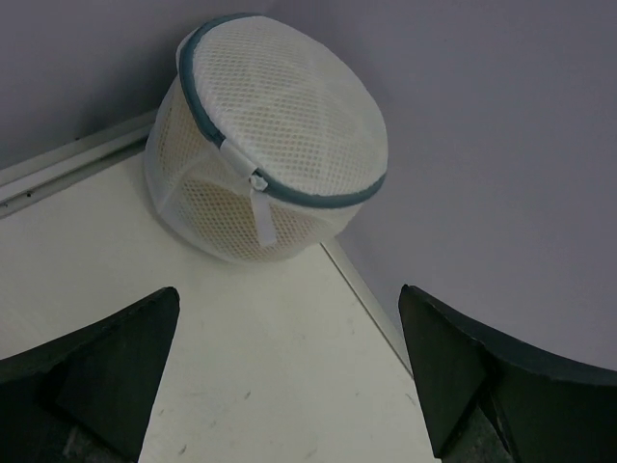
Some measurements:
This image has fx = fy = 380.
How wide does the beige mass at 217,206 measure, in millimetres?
approx. 165 mm
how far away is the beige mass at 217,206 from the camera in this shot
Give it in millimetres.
approx. 261 mm
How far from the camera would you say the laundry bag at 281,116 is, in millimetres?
approx. 240 mm
